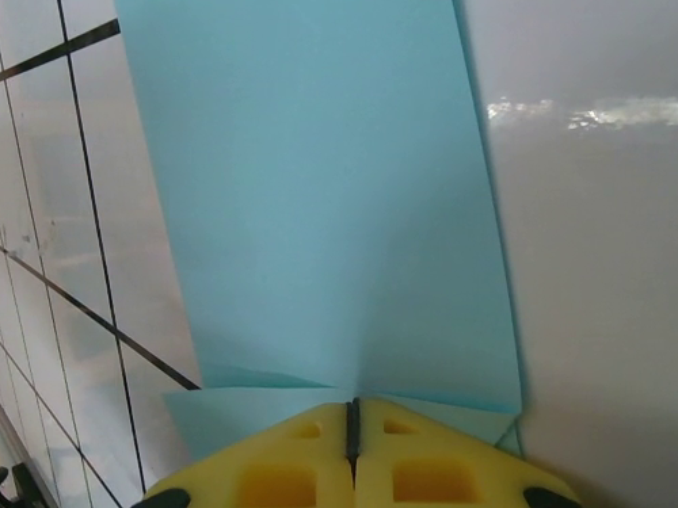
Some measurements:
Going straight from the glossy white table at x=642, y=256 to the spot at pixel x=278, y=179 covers 64 mm.
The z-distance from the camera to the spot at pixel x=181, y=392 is 154 mm.
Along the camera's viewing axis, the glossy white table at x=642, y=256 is 55 mm out.
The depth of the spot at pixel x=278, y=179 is 100 mm.
